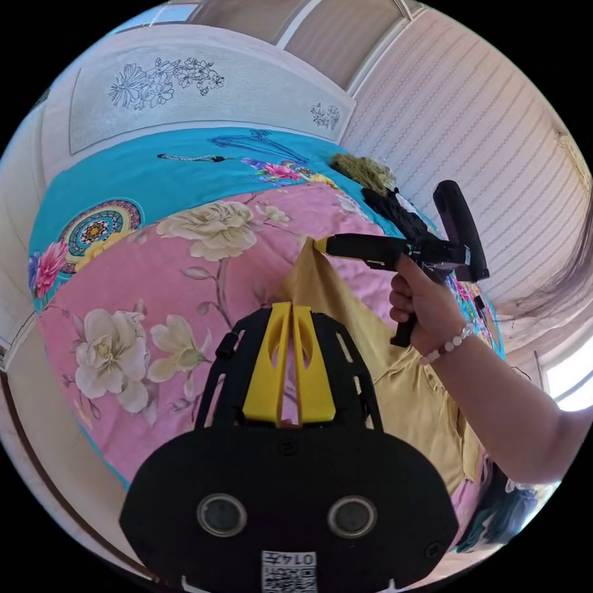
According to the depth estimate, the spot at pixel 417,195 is 129 cm from the camera.
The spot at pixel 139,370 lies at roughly 14 cm from the camera.
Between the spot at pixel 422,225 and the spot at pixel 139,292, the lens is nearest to the spot at pixel 139,292.
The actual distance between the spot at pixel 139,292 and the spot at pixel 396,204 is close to 102 cm.
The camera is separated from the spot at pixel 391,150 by 117 cm.
